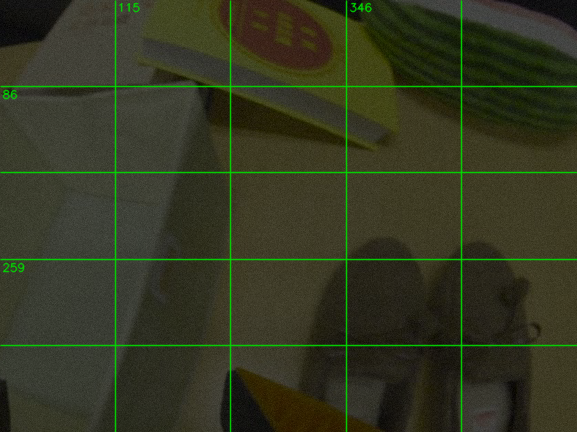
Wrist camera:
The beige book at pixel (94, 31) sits four hundred forty-six millimetres from the camera.
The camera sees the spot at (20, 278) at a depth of three hundred eighty-two millimetres.
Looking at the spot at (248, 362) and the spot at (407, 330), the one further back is the spot at (248, 362).
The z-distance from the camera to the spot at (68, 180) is four hundred thirty-two millimetres.
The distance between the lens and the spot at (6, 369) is three hundred forty-six millimetres.
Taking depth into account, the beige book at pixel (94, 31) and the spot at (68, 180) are two hundred eight millimetres apart.
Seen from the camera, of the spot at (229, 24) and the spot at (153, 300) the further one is the spot at (229, 24).
